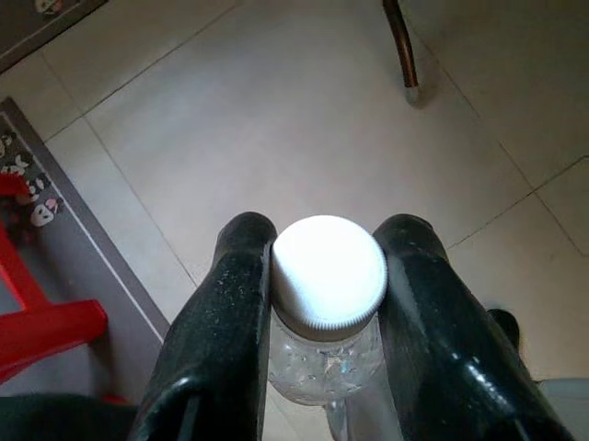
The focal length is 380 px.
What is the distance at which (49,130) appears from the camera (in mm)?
699

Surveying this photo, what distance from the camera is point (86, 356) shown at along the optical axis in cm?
68.5

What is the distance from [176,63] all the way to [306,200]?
0.35 metres

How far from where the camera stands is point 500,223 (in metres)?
0.66

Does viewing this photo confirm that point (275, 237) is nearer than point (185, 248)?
Yes

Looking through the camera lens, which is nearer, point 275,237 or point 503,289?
point 275,237

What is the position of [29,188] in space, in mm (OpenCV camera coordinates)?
(-507, -51, 701)

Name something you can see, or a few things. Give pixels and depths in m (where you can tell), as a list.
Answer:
- clear plastic bottle [323,362]
- white cap [329,272]: 0.080 m

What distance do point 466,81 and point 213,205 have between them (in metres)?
0.50

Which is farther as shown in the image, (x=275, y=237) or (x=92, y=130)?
(x=92, y=130)

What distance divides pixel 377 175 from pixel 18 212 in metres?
0.67

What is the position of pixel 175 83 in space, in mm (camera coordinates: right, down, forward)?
(-226, -245, 686)

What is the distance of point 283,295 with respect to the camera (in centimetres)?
7.9

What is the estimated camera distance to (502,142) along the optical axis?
0.66m

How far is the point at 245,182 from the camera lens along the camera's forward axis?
2.196 feet

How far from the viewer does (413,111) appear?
2.179 ft

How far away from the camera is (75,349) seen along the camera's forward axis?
686 millimetres

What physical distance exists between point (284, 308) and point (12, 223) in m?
0.82
